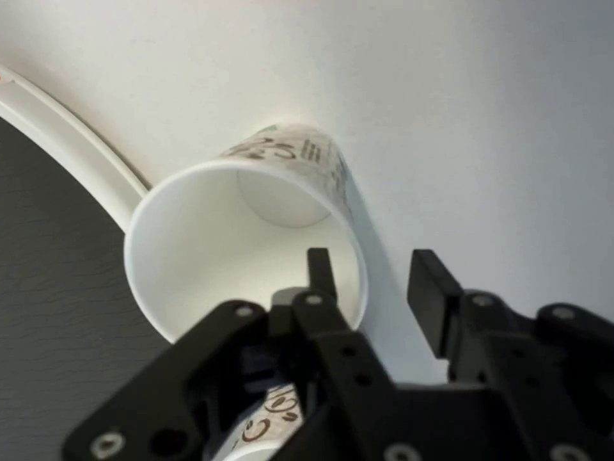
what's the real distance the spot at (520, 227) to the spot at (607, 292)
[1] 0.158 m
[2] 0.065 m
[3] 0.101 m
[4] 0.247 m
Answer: [2]
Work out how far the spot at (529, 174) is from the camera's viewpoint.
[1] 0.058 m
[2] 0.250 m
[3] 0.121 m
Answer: [2]
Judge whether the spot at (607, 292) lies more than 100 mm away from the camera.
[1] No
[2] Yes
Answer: [2]
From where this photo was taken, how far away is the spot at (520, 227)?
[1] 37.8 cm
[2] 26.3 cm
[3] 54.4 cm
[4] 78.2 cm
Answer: [2]
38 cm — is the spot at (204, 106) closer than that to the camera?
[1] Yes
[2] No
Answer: [1]
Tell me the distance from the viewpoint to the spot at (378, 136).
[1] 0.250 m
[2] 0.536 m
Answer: [1]
